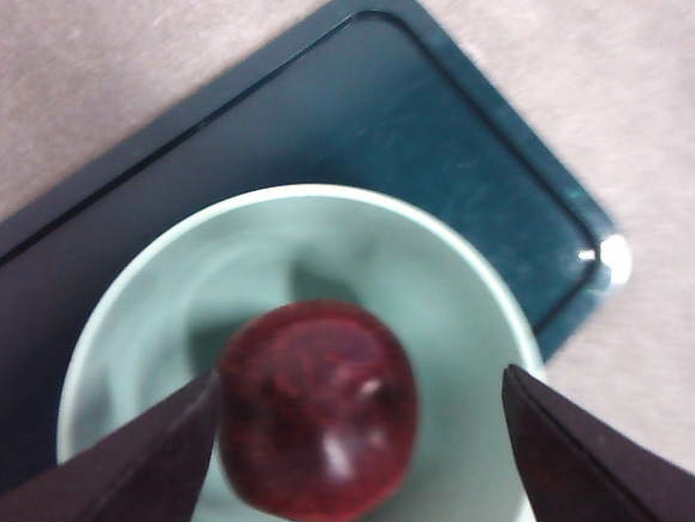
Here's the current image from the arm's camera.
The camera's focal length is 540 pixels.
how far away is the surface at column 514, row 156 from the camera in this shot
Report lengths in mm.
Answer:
227 millimetres
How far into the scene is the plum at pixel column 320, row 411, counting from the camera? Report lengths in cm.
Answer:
14.0 centimetres
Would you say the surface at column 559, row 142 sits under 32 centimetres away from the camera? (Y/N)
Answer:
Y
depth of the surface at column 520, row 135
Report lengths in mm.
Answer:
226 millimetres
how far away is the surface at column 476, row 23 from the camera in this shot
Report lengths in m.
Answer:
0.241 metres
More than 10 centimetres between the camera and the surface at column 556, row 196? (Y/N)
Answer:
Y
